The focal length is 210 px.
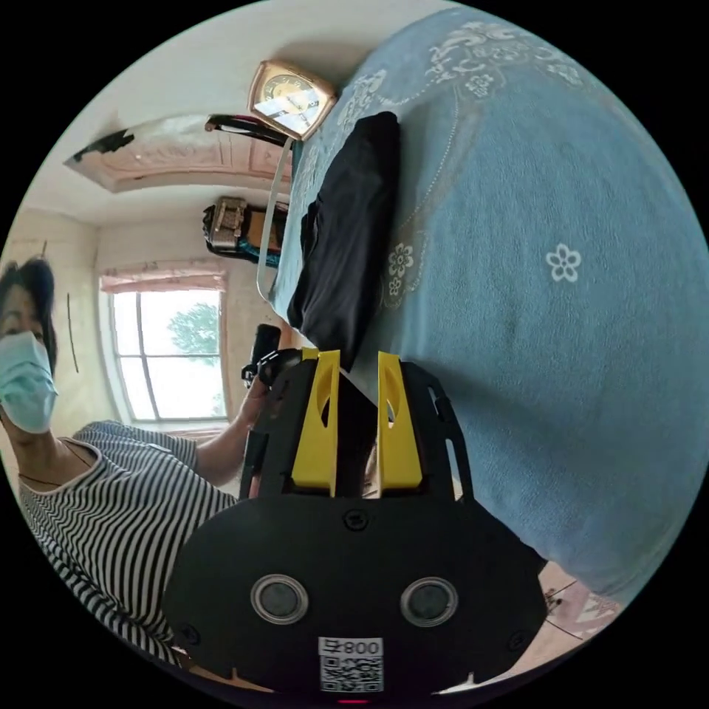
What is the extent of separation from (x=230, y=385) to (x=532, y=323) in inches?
153.46

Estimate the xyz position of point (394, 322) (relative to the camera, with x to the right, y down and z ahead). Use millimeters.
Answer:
(39, -41, 217)

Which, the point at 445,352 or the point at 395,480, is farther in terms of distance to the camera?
the point at 445,352

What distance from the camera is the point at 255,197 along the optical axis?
1658 millimetres

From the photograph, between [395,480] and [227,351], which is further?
[227,351]

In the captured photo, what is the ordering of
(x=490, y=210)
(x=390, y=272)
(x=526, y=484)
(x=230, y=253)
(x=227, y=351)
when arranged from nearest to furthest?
(x=526, y=484) < (x=490, y=210) < (x=390, y=272) < (x=230, y=253) < (x=227, y=351)

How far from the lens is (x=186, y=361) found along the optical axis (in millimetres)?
2863

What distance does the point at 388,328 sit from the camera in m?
0.225

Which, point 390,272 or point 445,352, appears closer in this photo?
point 445,352

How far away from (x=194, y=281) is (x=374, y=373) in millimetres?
3316

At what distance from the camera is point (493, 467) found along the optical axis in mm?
119

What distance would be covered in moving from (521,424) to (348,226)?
327 mm

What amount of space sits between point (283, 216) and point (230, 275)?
4.148ft

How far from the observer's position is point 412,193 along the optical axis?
0.188 m

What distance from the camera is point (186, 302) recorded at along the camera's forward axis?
251.2 centimetres

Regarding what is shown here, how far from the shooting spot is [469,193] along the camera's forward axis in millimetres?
128

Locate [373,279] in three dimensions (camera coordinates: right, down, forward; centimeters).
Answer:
(1.8, -10.0, 24.4)

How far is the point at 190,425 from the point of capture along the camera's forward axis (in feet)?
10.250

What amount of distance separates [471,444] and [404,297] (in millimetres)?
152

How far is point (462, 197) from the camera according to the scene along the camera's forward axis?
135 mm

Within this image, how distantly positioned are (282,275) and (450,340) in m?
0.852

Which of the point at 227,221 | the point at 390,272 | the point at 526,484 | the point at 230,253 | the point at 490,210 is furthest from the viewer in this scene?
the point at 230,253

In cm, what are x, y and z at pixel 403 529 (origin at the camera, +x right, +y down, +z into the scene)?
(1.2, 4.3, 4.2)
